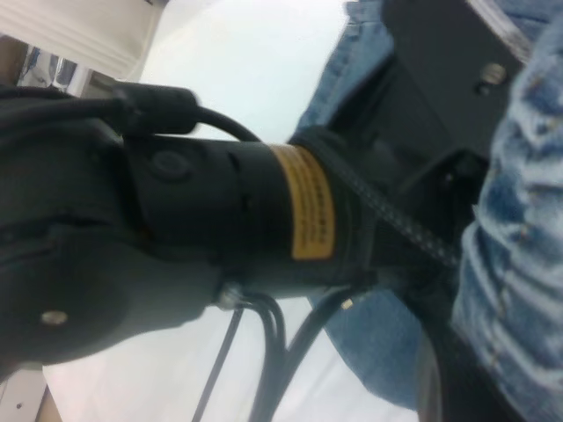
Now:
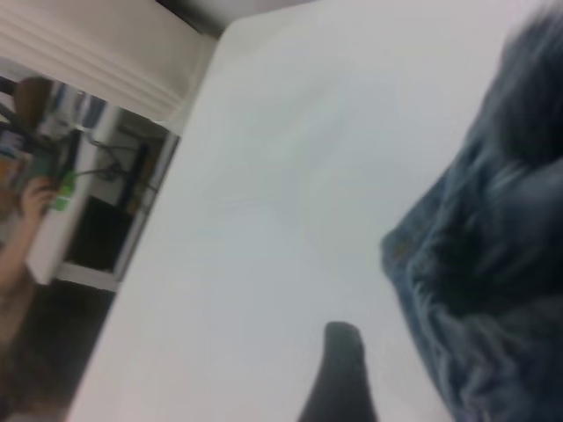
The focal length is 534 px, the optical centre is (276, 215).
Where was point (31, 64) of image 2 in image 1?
[12, 33]
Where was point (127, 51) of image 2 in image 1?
[91, 21]
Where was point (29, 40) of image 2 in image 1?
[11, 14]
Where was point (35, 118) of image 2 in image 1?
[14, 75]
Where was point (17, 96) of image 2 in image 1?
out of view
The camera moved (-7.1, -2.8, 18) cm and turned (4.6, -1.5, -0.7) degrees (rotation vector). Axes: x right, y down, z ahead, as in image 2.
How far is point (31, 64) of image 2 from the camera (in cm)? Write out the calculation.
Same point in image 1: (12, 33)
Lens distortion: small
Corrected for the turn = (12, 33) rotated by (-4.6, 1.5, 0.7) degrees = (37, 79)
Disparity in y = 79 - 64 = 15 px
Pixels from centre = 79 - 215 = -136 px
Depth = (focal length · move down - pixels from centre · move ahead) / disparity = (534 · (-2.8) - (-136) · 18) / 15 = (-1495.2 - (-2448)) / 15 = 952.8 / 15 = 63.5 cm
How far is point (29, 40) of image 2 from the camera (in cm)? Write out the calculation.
Same point in image 1: (11, 14)
Lens distortion: small
Corrected for the turn = (11, 14) rotated by (-4.6, 1.5, 0.7) degrees = (37, 61)
Disparity in y = 61 - 40 = 21 px
Pixels from centre = 61 - 215 = -154 px
Depth = (focal length · move down - pixels from centre · move ahead) / disparity = (534 · (-2.8) - (-154) · 18) / 21 = (-1495.2 - (-2772)) / 21 = 1276.8 / 21 = 60.8 cm
